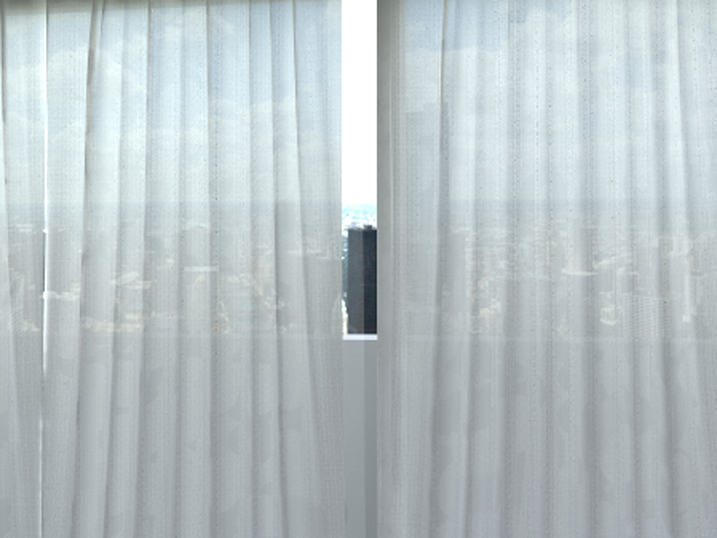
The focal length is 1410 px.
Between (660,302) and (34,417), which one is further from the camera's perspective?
(34,417)

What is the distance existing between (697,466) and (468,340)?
2.69 feet

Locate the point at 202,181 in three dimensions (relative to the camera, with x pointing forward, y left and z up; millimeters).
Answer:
(4938, 539, 307)

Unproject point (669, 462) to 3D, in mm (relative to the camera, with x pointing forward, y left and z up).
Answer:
(4317, -957, -593)

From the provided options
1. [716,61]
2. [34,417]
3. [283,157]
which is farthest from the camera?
[34,417]

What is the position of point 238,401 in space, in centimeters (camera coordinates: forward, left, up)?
(489, 40, -45)

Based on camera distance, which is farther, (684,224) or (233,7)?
(233,7)

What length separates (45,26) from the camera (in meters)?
5.09

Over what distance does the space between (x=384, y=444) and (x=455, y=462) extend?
293 mm

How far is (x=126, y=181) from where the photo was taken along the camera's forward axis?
4981mm

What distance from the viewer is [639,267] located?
4.37 m

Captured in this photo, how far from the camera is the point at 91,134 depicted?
4.96 meters

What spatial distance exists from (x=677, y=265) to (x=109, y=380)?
6.65 ft

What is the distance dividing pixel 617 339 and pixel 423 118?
0.95 meters

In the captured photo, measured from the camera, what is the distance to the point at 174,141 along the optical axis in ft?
16.3

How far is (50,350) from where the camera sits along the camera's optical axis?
16.6ft

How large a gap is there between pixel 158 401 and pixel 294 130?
105 centimetres

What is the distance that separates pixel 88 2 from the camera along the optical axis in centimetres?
504

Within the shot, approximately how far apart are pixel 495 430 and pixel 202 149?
1408mm

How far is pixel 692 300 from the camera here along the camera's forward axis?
432cm

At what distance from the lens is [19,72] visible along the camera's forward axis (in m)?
5.13

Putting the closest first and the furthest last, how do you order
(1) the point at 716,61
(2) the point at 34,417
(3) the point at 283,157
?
(1) the point at 716,61 → (3) the point at 283,157 → (2) the point at 34,417

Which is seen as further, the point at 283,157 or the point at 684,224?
the point at 283,157
